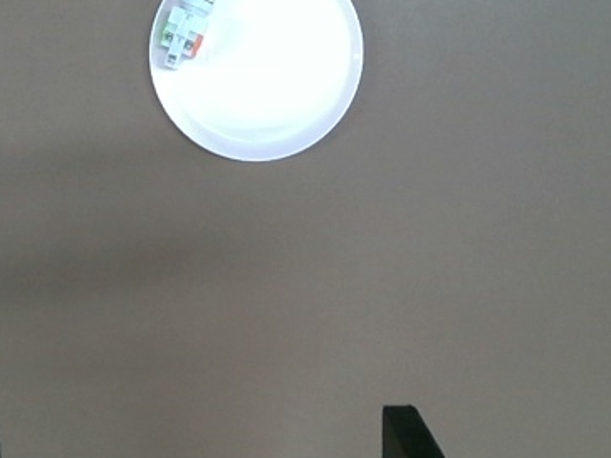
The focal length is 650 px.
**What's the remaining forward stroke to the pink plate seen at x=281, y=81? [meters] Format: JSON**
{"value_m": 0.431}

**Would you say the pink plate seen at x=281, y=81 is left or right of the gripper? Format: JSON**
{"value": "right"}

